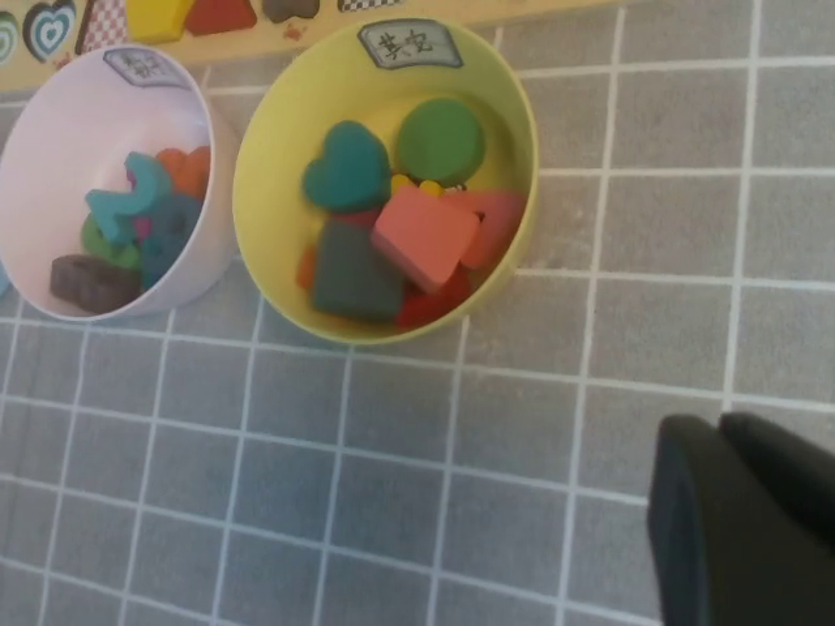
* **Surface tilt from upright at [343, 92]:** 14°
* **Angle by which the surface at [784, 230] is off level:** 0°
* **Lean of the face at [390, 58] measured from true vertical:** 14°
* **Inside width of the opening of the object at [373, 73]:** 11.6 centimetres
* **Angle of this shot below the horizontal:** 65°
